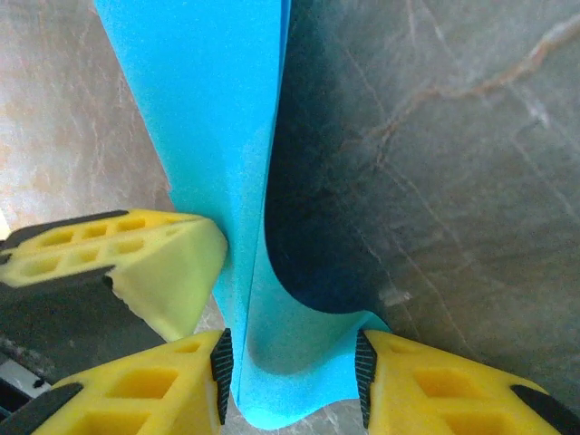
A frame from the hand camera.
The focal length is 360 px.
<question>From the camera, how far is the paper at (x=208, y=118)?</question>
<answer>10.8 cm</answer>
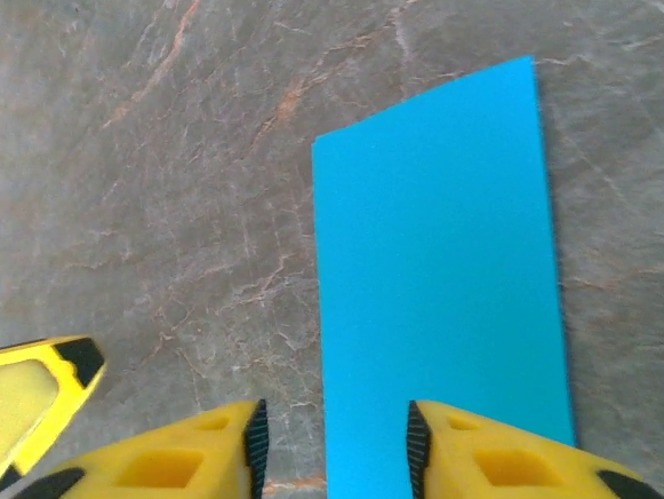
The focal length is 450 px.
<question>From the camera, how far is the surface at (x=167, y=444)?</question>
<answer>7.2 cm</answer>
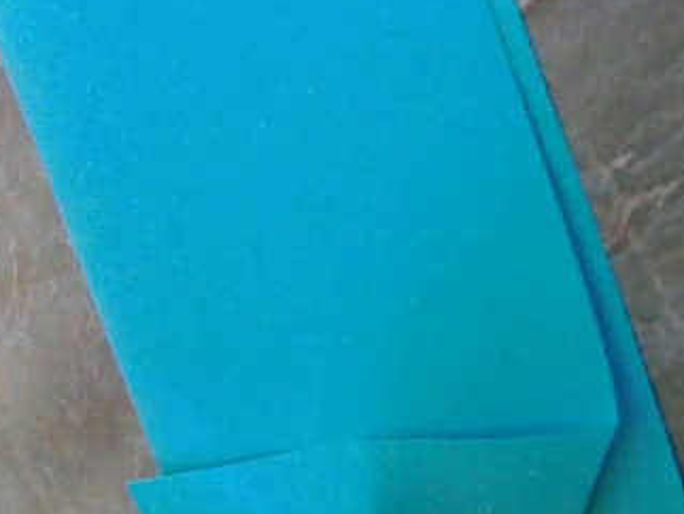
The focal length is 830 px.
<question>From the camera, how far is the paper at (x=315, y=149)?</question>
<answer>8.3 cm</answer>
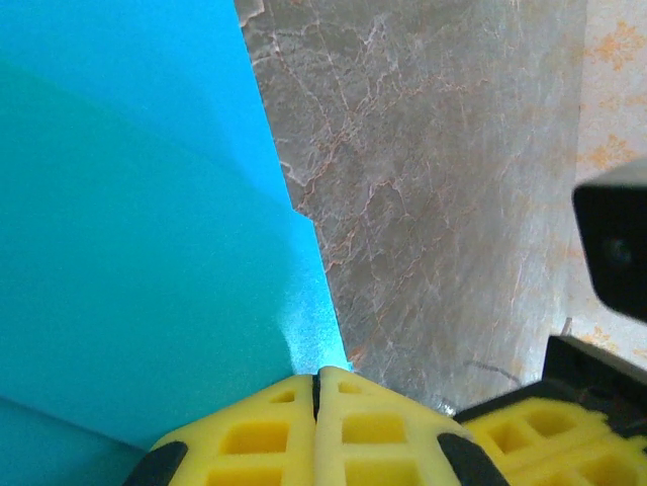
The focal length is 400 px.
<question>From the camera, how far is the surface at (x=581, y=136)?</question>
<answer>55.5 cm</answer>
